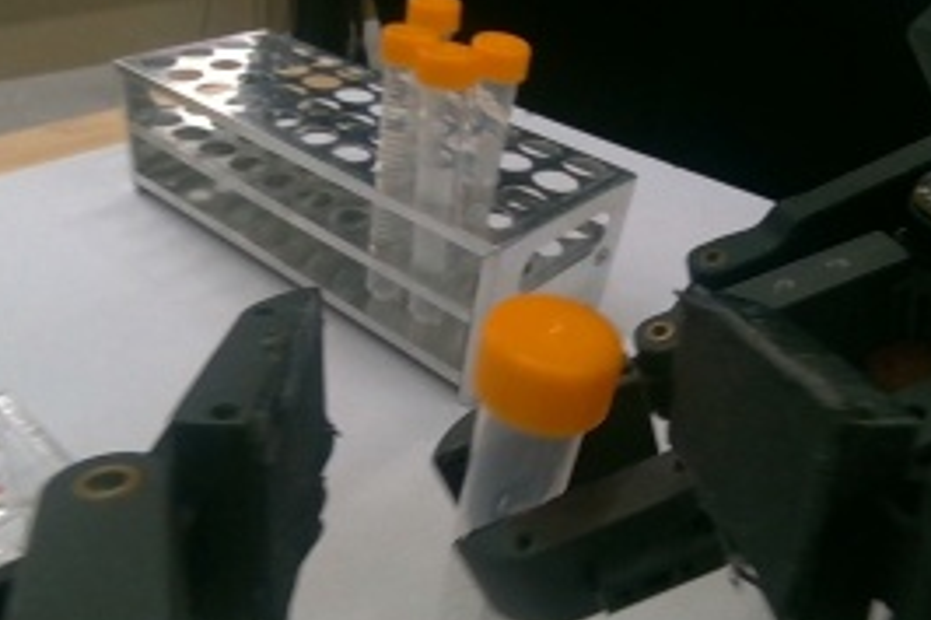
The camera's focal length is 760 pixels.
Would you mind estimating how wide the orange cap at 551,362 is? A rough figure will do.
2 cm
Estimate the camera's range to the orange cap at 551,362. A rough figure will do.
11 cm
